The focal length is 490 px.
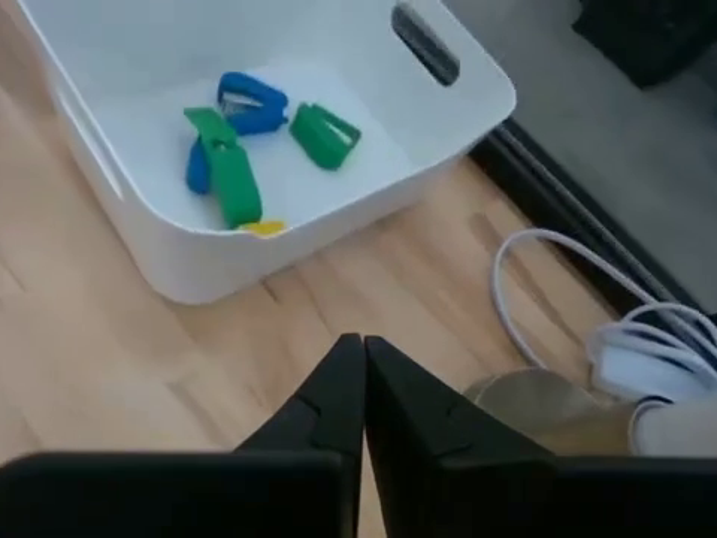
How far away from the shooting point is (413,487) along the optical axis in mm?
68

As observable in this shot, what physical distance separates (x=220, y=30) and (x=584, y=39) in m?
2.52

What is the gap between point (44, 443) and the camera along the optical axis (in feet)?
0.58

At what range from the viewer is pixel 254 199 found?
0.23 metres

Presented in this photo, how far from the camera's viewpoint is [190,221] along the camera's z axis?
23.9cm

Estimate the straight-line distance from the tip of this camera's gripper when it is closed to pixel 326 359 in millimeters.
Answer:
20

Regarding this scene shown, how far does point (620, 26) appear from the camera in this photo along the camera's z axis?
233.4 cm

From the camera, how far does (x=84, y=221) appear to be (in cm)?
22.0

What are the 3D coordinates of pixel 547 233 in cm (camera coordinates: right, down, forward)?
(11.9, -2.2, 32.1)

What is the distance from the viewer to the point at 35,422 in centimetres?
17.8

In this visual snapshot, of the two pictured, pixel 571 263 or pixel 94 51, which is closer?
pixel 94 51

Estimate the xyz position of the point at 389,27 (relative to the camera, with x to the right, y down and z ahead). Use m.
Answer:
(0.017, -0.141, 0.287)

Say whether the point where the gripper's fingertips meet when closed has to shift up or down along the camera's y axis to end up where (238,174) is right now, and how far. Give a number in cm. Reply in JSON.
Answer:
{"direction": "up", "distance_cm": 6.5}

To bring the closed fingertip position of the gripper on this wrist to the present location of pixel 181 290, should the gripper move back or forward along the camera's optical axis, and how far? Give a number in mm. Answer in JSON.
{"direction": "forward", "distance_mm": 95}

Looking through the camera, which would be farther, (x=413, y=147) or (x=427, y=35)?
(x=413, y=147)

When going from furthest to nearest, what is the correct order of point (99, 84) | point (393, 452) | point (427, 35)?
point (427, 35)
point (99, 84)
point (393, 452)

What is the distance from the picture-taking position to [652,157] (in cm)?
205.8

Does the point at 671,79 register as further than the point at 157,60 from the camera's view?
Yes

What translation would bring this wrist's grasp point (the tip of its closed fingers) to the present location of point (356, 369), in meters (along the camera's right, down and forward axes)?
(-0.002, -0.002, -0.025)

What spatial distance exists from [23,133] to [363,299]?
0.19 m

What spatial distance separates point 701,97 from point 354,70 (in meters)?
2.79

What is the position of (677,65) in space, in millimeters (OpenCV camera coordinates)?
(1412, -908, 2295)

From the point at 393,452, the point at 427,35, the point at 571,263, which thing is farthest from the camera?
the point at 571,263

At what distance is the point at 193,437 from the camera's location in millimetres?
198

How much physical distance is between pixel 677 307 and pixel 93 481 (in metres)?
0.33

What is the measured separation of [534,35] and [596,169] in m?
0.72

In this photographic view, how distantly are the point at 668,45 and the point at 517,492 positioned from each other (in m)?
2.75
